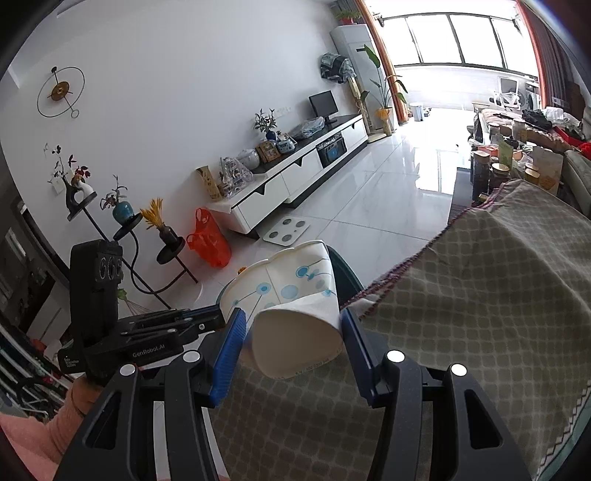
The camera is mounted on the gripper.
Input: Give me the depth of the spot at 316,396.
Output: ~128 millimeters.
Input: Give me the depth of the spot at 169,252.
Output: ~1326 millimeters.
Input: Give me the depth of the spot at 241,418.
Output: ~137 millimeters.
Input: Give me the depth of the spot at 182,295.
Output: ~1510 millimeters.
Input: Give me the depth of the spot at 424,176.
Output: ~1585 millimeters.
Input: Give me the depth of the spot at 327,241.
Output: ~1386 millimeters.
